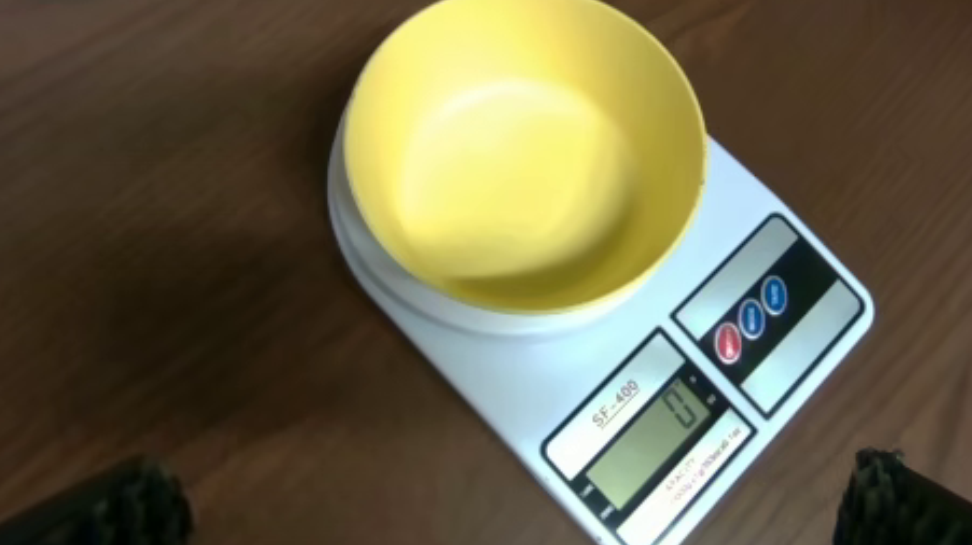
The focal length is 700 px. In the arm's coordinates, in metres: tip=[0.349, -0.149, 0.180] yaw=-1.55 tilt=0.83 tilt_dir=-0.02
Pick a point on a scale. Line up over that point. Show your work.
Scale: pixel (639, 390)
Going straight down, the gripper lands at: (493, 519)
Gap right in the image ≈ 0.054 m
Gap up in the image ≈ 0.047 m
Image right, in the arm's axes = (cos(yaw), sin(yaw)) = (cos(-1.55), sin(-1.55)) = (0.021, -1.000)
Image up, in the arm's axes = (-sin(yaw), cos(yaw)) = (1.000, 0.021)
Move = gap right * image right + gap up * image up = 0.054 * (0.021, -1.000) + 0.047 * (1.000, 0.021) = (0.048, -0.053) m
Target = tip + move = (0.349, -0.149) + (0.048, -0.053) = (0.397, -0.202) m
Length of the move = sqrt(0.048^2 + (-0.053)^2) = 0.072 m
Lined up before moving (within 0.02 m)? 0.072 >= 0.02, so no
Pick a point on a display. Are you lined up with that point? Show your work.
Display: pixel (673, 416)
Going straight down, the gripper lands at: (493, 519)
Gap right in the image ≈ 0.068 m
Gap up in the image ≈ 0.038 m
Image right, in the arm's axes = (cos(yaw), sin(yaw)) = (cos(-1.55), sin(-1.55)) = (0.021, -1.000)
Image up, in the arm's axes = (-sin(yaw), cos(yaw)) = (1.000, 0.021)
Move = gap right * image right + gap up * image up = 0.068 * (0.021, -1.000) + 0.038 * (1.000, 0.021) = (0.039, -0.067) m
Target = tip + move = (0.349, -0.149) + (0.039, -0.067) = (0.388, -0.216) m
Length of the move = sqrt(0.039^2 + (-0.067)^2) = 0.078 m
Lined up (within 0.02 m)? 0.078 >= 0.02, so no
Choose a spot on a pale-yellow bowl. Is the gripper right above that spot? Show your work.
Pale-yellow bowl: pixel (529, 145)
Going straight down, the gripper lands at: (493, 519)
Gap right in the image ≈ 0.011 m
Gap up in the image ≈ 0.141 m
Image right, in the arm's axes = (cos(yaw), sin(yaw)) = (cos(-1.55), sin(-1.55)) = (0.021, -1.000)
Image up, in the arm's axes = (-sin(yaw), cos(yaw)) = (1.000, 0.021)
Move = gap right * image right + gap up * image up = 0.011 * (0.021, -1.000) + 0.141 * (1.000, 0.021) = (0.141, -0.008) m
Target = tip + move = (0.349, -0.149) + (0.141, -0.008) = (0.490, -0.157) m
Length of the move = sqrt(0.141^2 + (-0.008)^2) = 0.141 m
Lined up (within 0.02 m)? 0.141 >= 0.02, so no
